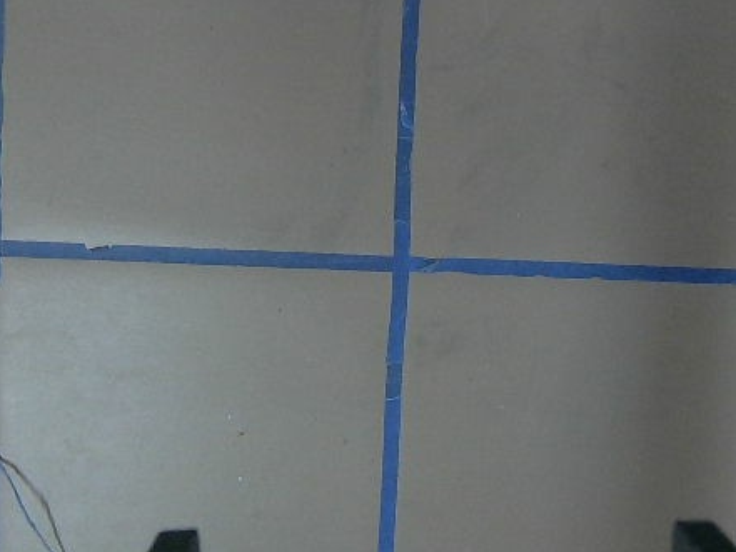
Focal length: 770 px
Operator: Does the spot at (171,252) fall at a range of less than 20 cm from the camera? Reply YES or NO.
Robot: NO.
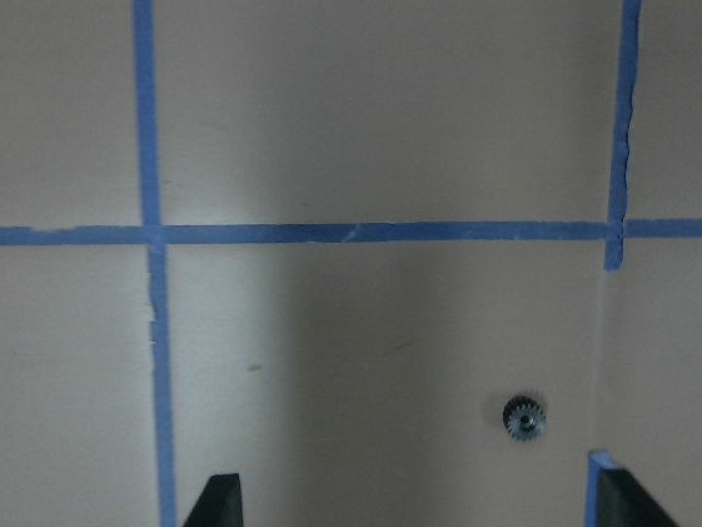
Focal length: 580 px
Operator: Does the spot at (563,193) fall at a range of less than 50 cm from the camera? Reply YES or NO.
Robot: YES.
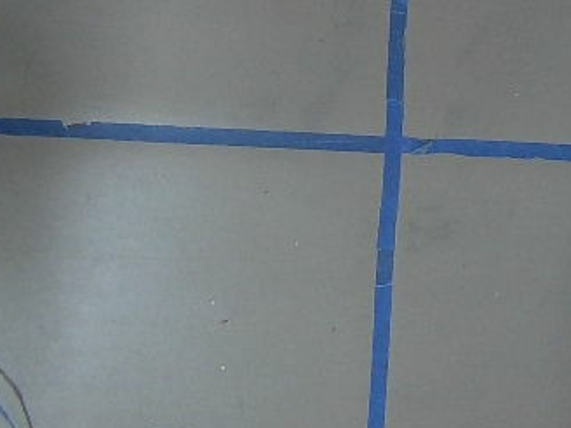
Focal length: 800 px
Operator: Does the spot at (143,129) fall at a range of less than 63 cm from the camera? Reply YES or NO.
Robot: YES.
